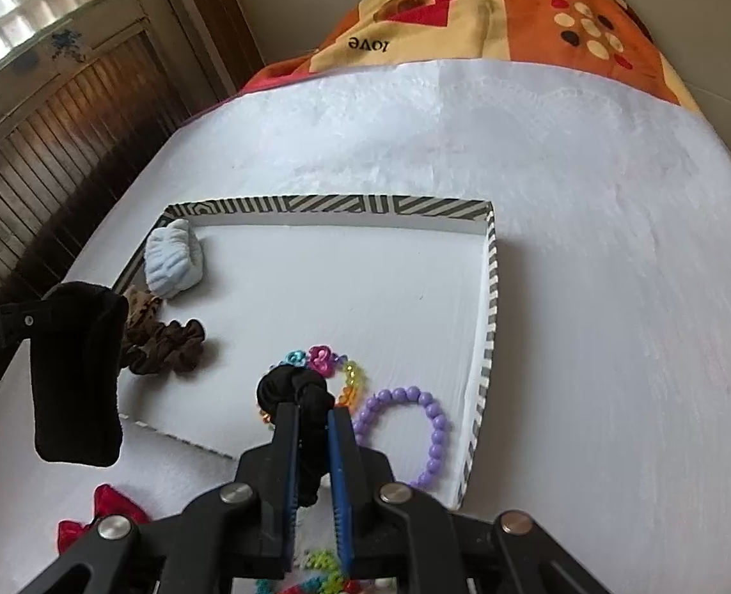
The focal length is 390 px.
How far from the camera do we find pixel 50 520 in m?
0.216

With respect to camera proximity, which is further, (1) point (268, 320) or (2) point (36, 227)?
(2) point (36, 227)

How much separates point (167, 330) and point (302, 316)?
0.361 feet

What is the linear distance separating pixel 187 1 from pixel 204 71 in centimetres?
17.0

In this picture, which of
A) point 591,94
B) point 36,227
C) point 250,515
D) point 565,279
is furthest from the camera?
point 36,227

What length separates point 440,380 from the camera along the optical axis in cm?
25.3

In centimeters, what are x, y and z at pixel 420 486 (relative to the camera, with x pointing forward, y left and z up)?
(20.7, -3.5, -10.8)

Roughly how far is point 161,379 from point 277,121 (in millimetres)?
340

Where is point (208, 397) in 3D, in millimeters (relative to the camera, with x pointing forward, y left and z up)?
(272, 117, -76)

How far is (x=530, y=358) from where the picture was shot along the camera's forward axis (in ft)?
0.830

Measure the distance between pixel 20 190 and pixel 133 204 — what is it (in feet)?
0.647

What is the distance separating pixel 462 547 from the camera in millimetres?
62

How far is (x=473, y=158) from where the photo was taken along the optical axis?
36.6 cm

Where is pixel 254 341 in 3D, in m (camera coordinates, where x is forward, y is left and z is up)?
(0.296, 0.086, -0.034)

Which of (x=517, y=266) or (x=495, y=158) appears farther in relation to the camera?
(x=495, y=158)

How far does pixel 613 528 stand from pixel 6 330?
33.9cm

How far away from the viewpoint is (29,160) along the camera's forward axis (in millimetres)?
397

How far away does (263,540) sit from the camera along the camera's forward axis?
60 mm

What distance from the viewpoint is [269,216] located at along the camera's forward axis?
0.367 m

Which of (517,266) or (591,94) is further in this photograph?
(591,94)

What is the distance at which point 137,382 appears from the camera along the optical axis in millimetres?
290

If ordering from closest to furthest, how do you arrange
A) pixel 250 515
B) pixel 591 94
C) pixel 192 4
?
pixel 250 515, pixel 591 94, pixel 192 4

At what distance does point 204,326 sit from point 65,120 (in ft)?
1.535
